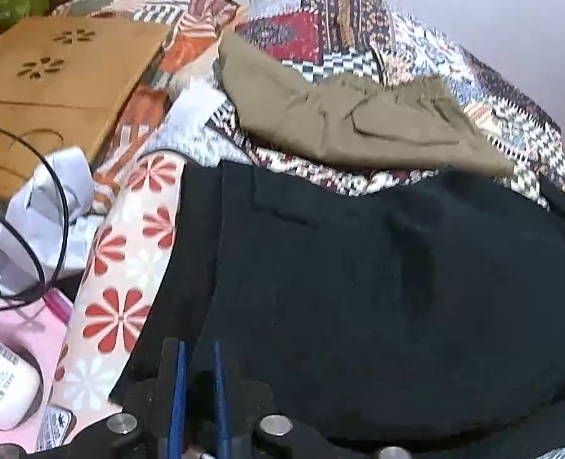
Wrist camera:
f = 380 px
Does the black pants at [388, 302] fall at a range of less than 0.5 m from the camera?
yes
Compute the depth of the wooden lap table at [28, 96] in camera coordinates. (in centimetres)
Roughly 41 cm from the viewpoint.
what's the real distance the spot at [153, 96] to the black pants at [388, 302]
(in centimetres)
I'd say 49 cm.
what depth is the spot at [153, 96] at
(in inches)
Its depth is about 21 in.
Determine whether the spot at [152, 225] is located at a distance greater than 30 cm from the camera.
no
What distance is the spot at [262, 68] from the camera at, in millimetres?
About 402 mm.
